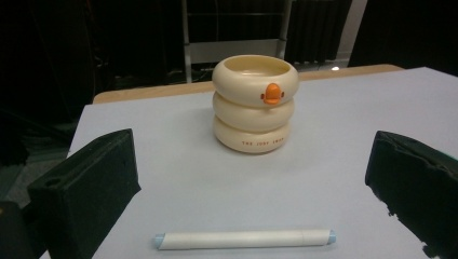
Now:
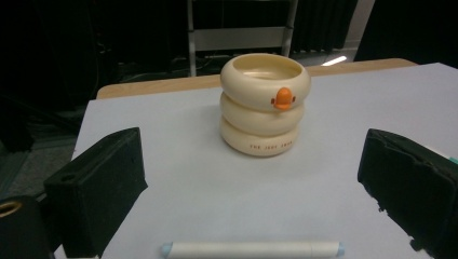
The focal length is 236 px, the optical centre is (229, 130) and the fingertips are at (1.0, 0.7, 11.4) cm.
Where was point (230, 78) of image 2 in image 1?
[221, 76]
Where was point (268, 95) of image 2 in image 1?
[257, 91]
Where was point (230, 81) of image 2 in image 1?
[221, 79]
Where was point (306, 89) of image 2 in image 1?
[294, 85]
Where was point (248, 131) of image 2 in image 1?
[240, 128]
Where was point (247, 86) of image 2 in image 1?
[238, 83]
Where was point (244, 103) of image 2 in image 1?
[235, 100]
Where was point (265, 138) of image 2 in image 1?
[256, 135]
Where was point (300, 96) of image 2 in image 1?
[289, 92]
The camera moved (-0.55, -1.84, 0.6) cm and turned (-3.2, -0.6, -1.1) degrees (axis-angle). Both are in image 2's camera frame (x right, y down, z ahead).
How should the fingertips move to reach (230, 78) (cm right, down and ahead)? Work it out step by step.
In image 1: (221, 76)
Lens distortion: small
Corrected for the turn = (221, 76) rotated by (3.2, 0.6, 1.1) degrees = (225, 62)
Shift in y = 62 − 78 = -16 px
Pixels from centre = 62 − 130 = -68 px
Depth = (focal length × move down − pixels from centre × move ahead) ÷ shift = (236 × (-1.84) − (-68) × 0.6) ÷ (-16) = (-434.24 − (-40.8)) ÷ (-16) = -393.44 ÷ (-16) = 24.6 cm
Right of the camera = (x − centre x) × depth ÷ focal length = (230 − 229) × 24.6 ÷ 236 = 0.1 cm
Down from the camera = (y − centre y) × depth ÷ focal length = (78 − 130) × 24.6 ÷ 236 = -5.4 cm
Offset = (right, down, depth) − fingertips = (0.1, -5.4, 24.6) − (1.0, 0.7, 11.4) = (-0.9, -6.1, 13.2) cm
Between the fingers? no
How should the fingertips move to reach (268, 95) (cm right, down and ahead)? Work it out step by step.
In image 1: (257, 91)
Lens distortion: small
Corrected for the turn = (257, 91) rotated by (3.2, 0.6, 1.1) degrees = (261, 78)
Shift in y = 78 − 95 = -17 px
Pixels from centre = 78 − 130 = -52 px
Depth = (focal length × move down − pixels from centre × move ahead) ÷ shift = (236 × (-1.84) − (-52) × 0.6) ÷ (-17) = (-434.24 − (-31.2)) ÷ (-17) = -403.04 ÷ (-17) = 23.7 cm
Right of the camera = (x − centre x) × depth ÷ focal length = (268 − 229) × 23.7 ÷ 236 = 3.9 cm
Down from the camera = (y − centre y) × depth ÷ focal length = (95 − 130) × 23.7 ÷ 236 = -3.5 cm
Offset = (right, down, depth) − fingertips = (3.9, -3.5, 23.7) − (1.0, 0.7, 11.4) = (2.9, -4.2, 12.3) cm
Between the fingers? no
